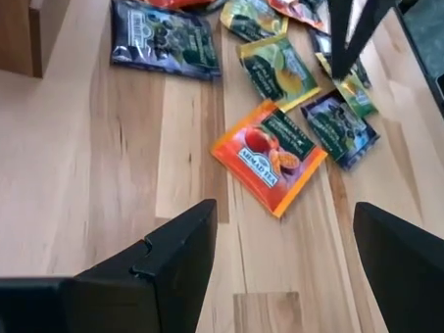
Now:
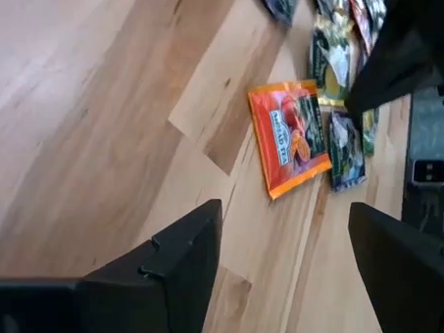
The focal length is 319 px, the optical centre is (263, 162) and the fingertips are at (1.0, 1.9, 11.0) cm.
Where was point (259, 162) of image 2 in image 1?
[251, 195]
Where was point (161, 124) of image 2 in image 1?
[152, 223]
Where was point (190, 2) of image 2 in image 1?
[129, 124]
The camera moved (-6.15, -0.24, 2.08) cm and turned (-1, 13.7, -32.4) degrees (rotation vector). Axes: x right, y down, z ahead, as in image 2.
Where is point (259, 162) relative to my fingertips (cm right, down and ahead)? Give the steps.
Match in image 1: (251, 195)
Lens distortion: small
With the camera's turn undone = (251, 195) rotated by (1, -13.7, 32.4) degrees = (161, 157)
Disparity in x = 161 - 259 = -98 px
Pixels from centre = 161 - 263 = -102 px
Depth = (focal length × move right - pixels from centre × move ahead) / disparity = (319 × (-6.15) - (-102) × 2.08) / (-98) = (-1961.85 - (-212.16)) / (-98) = -1749.69 / (-98) = 17.9 cm
Right of the camera = (x - centre x) × depth / focal length = (259 - 263) × 17.9 / 319 = -0.2 cm
Down from the camera = (y - centre y) × depth / focal length = (162 - 162) × 17.9 / 319 = 0.0 cm
From the fingertips = (right, down, depth) - fingertips = (-0.2, 0.0, 17.9) - (1.0, 1.9, 11.0) = (-1.2, -1.9, 6.9) cm
Would closing now pinch that exact spot? no
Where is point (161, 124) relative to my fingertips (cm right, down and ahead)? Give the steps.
Match in image 1: (152, 223)
Lens distortion: small
With the camera's turn undone = (152, 223) rotated by (1, -13.7, 32.4) degrees = (44, 124)
Disparity in x = 44 - 161 = -117 px
Pixels from centre = 44 - 263 = -219 px
Depth = (focal length × move right - pixels from centre × move ahead) / disparity = (319 × (-6.15) - (-219) × 2.08) / (-117) = (-1961.85 - (-455.52)) / (-117) = -1506.33 / (-117) = 12.9 cm
Right of the camera = (x - centre x) × depth / focal length = (161 - 263) × 12.9 / 319 = -4.1 cm
Down from the camera = (y - centre y) × depth / focal length = (124 - 162) × 12.9 / 319 = -1.5 cm
From the fingertips = (right, down, depth) - fingertips = (-4.1, -1.5, 12.9) - (1.0, 1.9, 11.0) = (-5.1, -3.4, 1.9) cm
Would closing now pinch that exact spot? no
